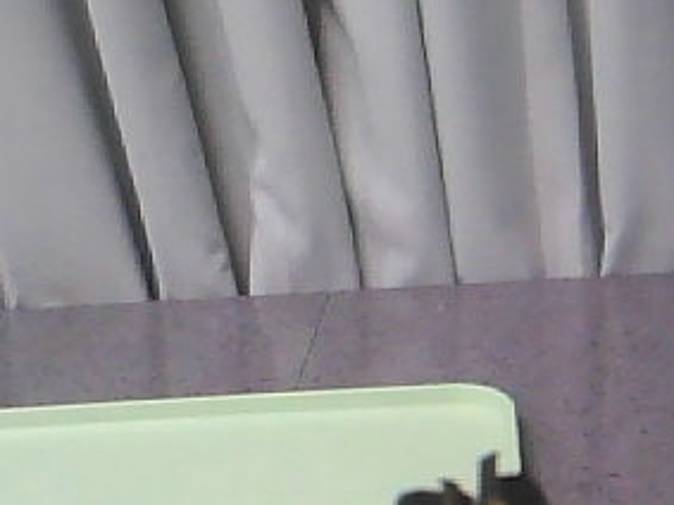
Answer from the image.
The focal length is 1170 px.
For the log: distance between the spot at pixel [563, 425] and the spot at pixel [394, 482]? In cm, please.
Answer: 10.3
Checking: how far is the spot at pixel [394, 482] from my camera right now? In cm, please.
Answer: 56.6
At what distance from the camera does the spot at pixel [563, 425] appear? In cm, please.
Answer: 61.0
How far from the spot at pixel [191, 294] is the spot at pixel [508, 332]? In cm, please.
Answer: 24.7
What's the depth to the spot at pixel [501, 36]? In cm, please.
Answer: 76.7
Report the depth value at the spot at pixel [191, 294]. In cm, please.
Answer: 86.3
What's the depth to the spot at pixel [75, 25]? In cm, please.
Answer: 81.8
